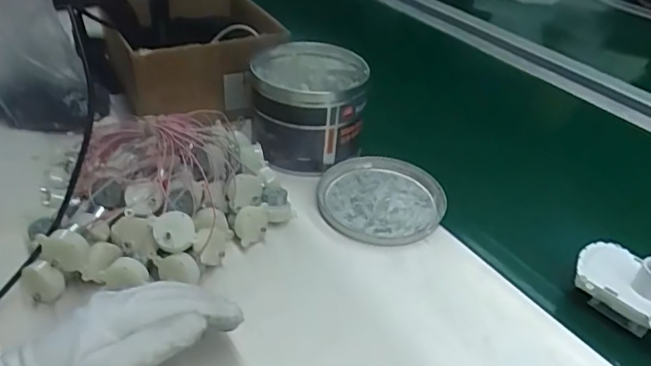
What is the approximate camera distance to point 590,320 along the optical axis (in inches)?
18.54

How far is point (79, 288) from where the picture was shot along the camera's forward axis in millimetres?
422

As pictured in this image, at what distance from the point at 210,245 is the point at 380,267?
0.497 feet

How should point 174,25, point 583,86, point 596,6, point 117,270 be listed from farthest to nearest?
point 596,6 > point 583,86 > point 174,25 > point 117,270

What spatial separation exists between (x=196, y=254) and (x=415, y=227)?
0.212 metres

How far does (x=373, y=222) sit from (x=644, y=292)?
0.236 m

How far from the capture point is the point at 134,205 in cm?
44.8

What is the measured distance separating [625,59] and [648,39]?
0.303 feet

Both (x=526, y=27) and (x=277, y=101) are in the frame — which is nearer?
(x=277, y=101)

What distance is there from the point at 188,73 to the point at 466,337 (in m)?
0.394

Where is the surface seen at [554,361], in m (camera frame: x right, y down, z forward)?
(0.176, 0.138, 0.404)

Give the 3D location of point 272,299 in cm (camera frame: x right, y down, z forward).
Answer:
(-4.4, 9.6, 43.0)

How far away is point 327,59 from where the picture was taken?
62.5 cm

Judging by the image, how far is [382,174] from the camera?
1.917ft

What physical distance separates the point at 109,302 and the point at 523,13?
1186 mm

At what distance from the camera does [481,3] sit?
1239 millimetres

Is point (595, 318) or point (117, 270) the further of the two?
point (595, 318)

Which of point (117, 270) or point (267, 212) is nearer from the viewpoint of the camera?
point (117, 270)

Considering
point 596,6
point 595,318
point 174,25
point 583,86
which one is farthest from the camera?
point 596,6

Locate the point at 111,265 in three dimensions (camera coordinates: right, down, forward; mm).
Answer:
(-167, 65, 411)

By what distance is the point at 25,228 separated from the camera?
0.447m

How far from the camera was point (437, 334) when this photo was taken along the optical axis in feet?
1.377

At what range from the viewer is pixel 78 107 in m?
0.594
